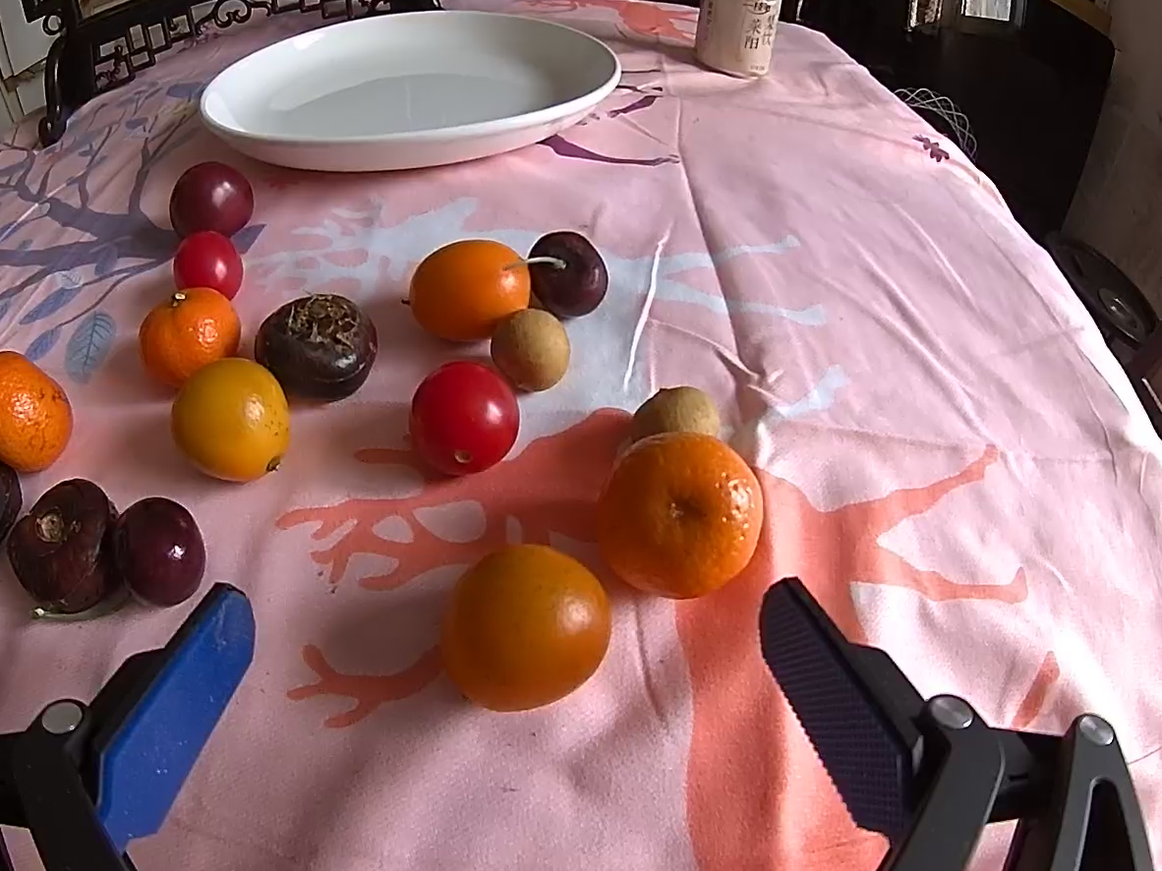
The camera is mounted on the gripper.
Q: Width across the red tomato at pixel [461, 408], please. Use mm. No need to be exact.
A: about 30mm
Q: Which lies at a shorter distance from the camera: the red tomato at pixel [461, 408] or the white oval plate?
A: the red tomato
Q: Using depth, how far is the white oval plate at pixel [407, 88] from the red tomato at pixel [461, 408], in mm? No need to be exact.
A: about 296mm
